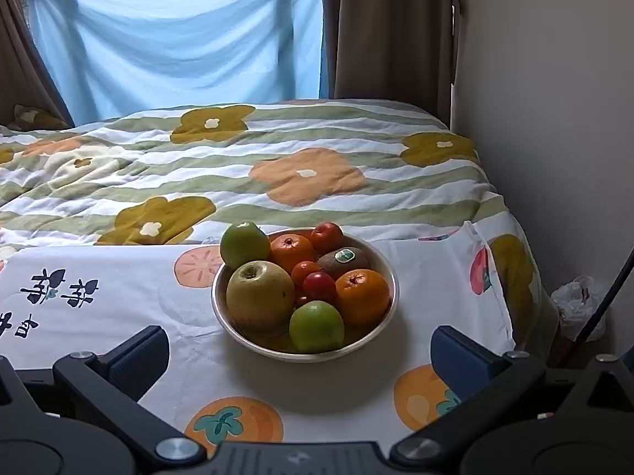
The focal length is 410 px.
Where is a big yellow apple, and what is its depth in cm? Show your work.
Location: (260, 297)
Edges: (257, 334), (263, 261)
Size in pixels = √((263 − 257)² + (334 − 261)²) = 73 px
Physical size ≈ 7.5 cm
Depth = focal length × physical size / size in pixels = 410 × 7.5 / 73 = 42.1 cm
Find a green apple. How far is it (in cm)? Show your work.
Location: (316, 327)
Edges: (288, 327), (343, 327)
Size in pixels = 343 − 288 = 55 px
Physical size ≈ 5.2 cm
Depth = focal length × physical size / size in pixels = 410 × 5.2 / 55 = 38.8 cm
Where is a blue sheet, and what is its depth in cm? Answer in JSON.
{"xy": [175, 32], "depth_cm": 153.0}
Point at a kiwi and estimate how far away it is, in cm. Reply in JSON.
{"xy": [342, 260], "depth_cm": 45.4}
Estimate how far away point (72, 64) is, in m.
1.548
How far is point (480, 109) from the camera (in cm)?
128.0
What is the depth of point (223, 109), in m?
1.392
